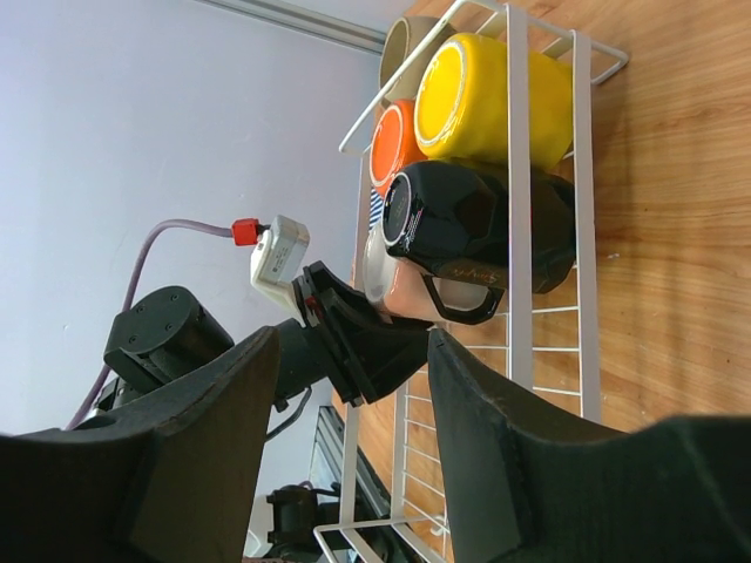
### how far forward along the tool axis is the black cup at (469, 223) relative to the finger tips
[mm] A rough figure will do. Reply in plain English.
The remaining forward travel before the fingers are even with the black cup at (469, 223) is 116 mm.

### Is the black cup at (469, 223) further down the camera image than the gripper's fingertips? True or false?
False.

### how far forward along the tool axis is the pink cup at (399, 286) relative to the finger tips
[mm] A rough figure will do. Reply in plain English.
The remaining forward travel before the fingers are even with the pink cup at (399, 286) is 133 mm.

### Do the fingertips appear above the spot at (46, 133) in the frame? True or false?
False.

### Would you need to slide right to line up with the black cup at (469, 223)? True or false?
True.

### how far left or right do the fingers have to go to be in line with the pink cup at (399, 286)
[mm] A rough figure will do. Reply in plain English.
The lateral offset of the pink cup at (399, 286) from the gripper fingertips is 27 mm right.

